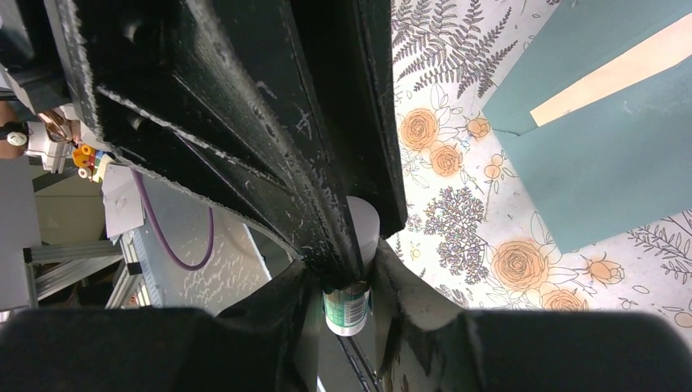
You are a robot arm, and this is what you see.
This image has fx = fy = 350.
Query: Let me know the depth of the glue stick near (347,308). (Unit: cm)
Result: 13.3
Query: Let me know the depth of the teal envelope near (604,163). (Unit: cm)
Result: 23.9
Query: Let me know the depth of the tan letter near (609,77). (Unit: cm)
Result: 23.6
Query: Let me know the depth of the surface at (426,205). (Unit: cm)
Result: 32.8
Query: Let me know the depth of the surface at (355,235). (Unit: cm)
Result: 9.7
